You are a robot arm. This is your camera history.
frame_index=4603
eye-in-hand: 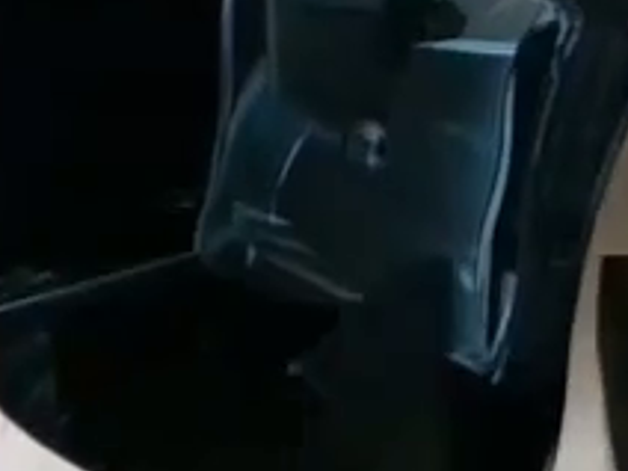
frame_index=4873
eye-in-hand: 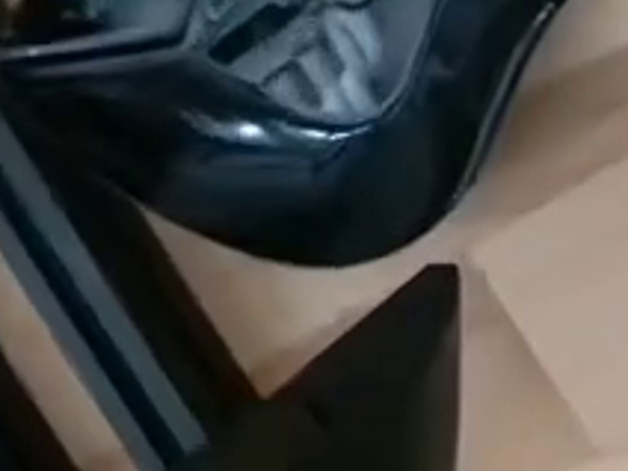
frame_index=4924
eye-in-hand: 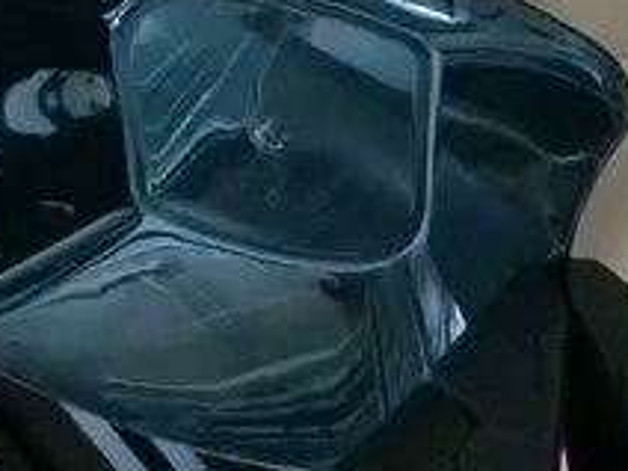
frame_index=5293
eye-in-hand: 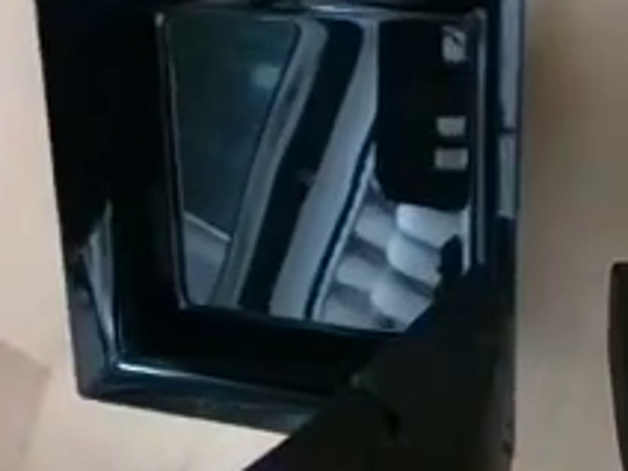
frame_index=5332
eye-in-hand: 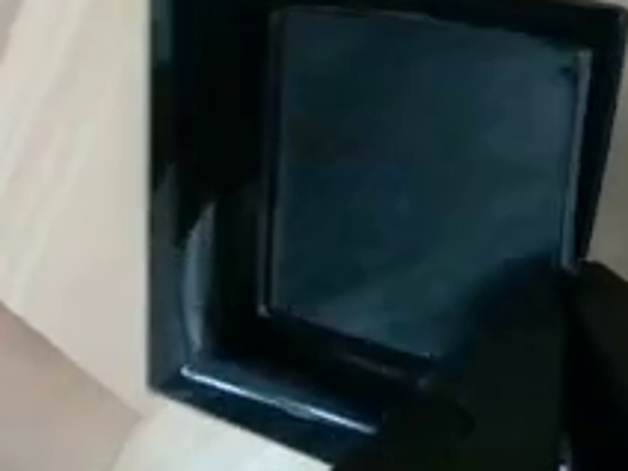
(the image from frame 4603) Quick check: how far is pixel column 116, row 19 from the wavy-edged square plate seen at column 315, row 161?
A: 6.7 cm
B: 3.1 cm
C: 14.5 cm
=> B
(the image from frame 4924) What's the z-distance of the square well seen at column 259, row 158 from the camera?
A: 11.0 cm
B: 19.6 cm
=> A
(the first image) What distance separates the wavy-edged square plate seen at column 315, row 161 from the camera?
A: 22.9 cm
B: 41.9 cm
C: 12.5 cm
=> C
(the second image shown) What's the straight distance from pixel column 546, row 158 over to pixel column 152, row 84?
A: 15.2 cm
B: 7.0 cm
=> B
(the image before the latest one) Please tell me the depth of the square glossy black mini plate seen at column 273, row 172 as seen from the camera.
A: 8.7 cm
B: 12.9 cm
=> B
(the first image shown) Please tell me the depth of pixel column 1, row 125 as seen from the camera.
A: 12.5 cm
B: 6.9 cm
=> A
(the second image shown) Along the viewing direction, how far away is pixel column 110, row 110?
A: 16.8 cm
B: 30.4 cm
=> A
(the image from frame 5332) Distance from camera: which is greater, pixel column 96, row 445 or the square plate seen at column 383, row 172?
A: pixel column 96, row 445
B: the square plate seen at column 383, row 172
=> A
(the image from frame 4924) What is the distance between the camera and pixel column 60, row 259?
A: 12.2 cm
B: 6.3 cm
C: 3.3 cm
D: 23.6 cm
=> A
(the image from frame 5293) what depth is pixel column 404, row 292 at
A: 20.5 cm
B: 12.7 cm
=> B
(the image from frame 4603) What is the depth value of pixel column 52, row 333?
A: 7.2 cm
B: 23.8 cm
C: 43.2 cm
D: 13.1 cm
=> D
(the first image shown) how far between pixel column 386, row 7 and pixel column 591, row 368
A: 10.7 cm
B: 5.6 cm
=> B
